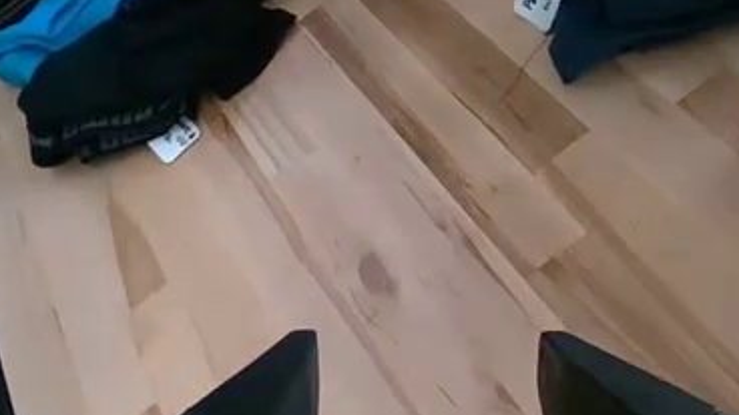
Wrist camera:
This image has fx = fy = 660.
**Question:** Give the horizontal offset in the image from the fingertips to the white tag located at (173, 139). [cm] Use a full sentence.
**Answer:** Laterally, the white tag located at (173, 139) lies away from the gripper tips by 16.8 centimetres left.

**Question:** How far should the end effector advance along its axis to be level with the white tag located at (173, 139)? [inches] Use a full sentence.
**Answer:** The forward distance from the fingertips along the approach axis to the white tag located at (173, 139) is 15.7 inches.

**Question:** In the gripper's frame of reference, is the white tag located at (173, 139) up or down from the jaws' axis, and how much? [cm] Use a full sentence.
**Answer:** The up/down offset of the white tag located at (173, 139) from the tool axis, in gripper coordinates, is 4.2 centimetres down.

